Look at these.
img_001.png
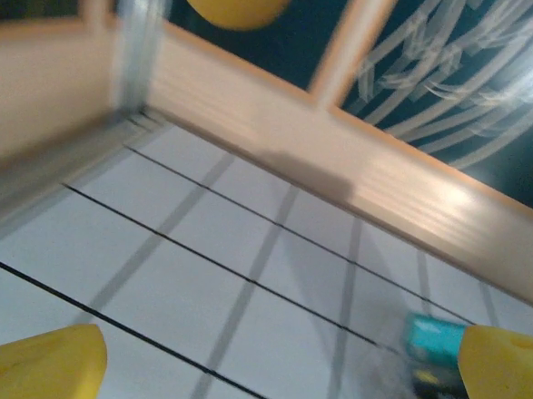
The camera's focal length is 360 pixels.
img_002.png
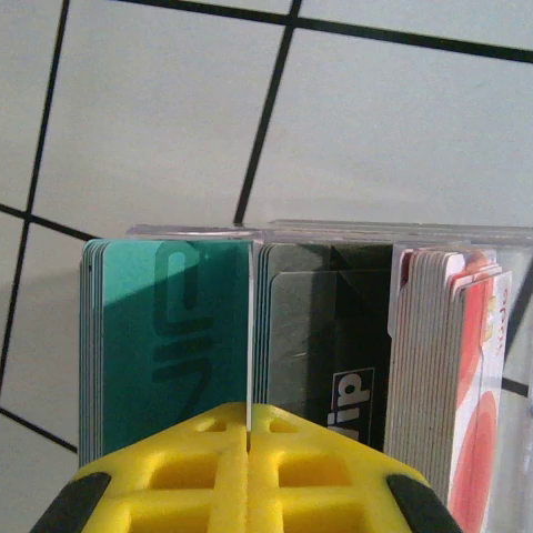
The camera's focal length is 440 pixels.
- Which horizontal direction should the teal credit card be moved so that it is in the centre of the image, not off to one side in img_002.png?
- right
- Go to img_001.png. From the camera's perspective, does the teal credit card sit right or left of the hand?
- right
